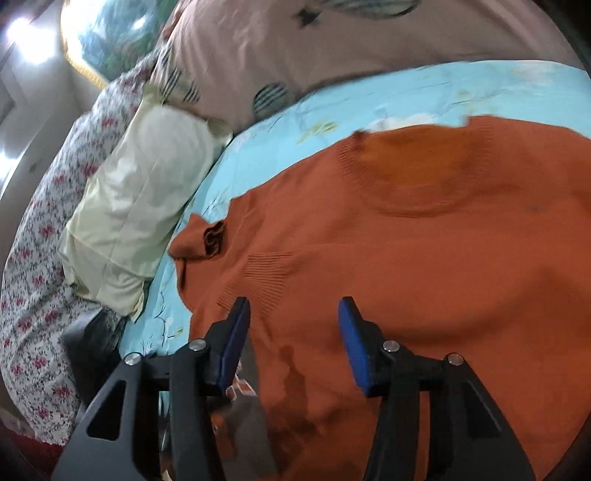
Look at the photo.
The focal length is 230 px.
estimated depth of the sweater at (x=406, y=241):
15 centimeters
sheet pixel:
(x=369, y=96)
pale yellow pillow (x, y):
(x=140, y=200)
